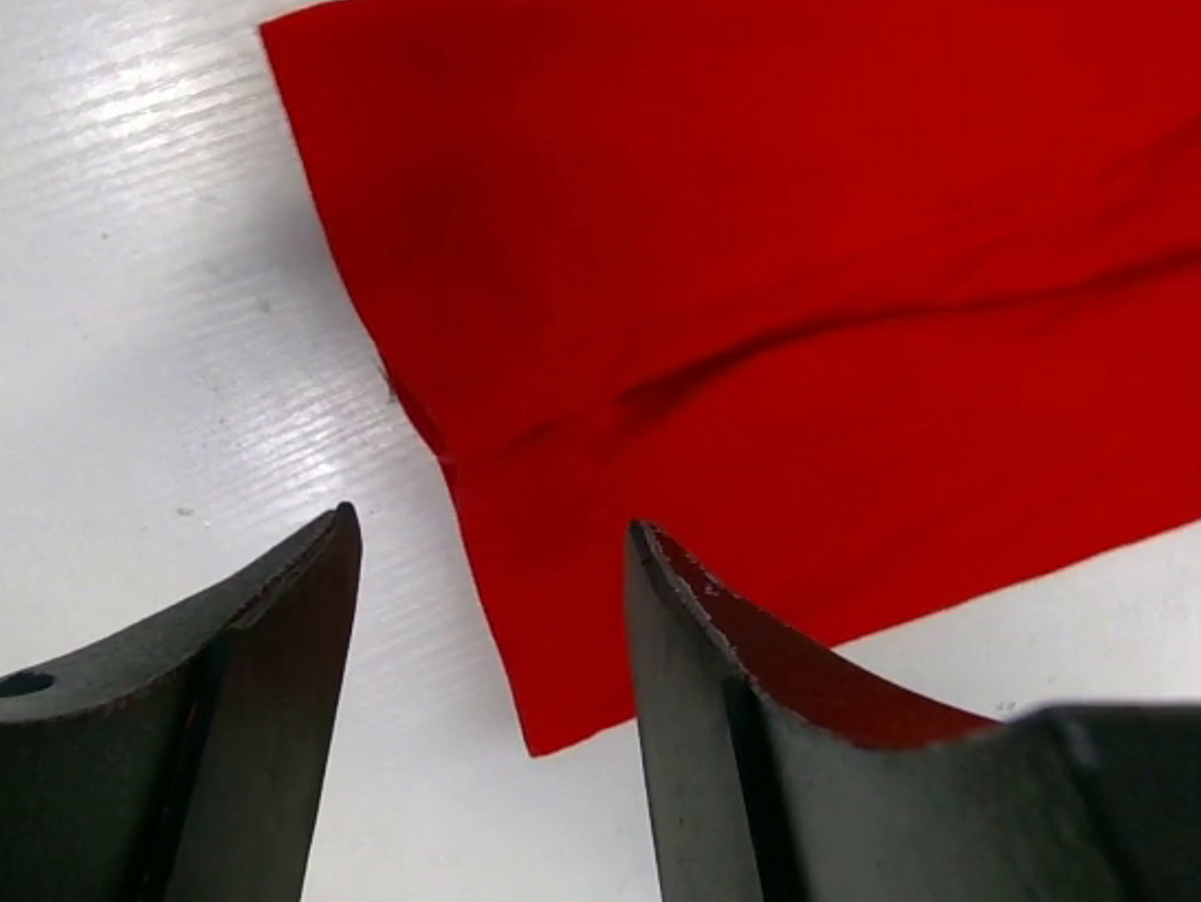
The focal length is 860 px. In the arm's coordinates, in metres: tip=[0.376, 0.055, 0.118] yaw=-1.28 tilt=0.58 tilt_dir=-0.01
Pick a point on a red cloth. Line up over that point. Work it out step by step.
Red cloth: at (788, 232)
Spot straight below the gripper: (440, 387)
Gap right in the image: about 0.101 m
Gap up in the image: about 0.041 m
Image right, in the arm's axes = (cos(yaw), sin(yaw)) = (cos(-1.28), sin(-1.28)) = (0.287, -0.958)
Image up, in the arm's axes = (-sin(yaw), cos(yaw)) = (0.958, 0.287)
Move = gap right * image right + gap up * image up = 0.101 * (0.287, -0.958) + 0.041 * (0.958, 0.287) = (0.068, -0.085) m
New position = tip + move = (0.376, 0.055) + (0.068, -0.085) = (0.444, -0.030) m
Length of the move = sqrt(0.068^2 + (-0.085)^2) = 0.109 m
Lined up before the move (within 0.02 m)? 0.109 >= 0.02, so no
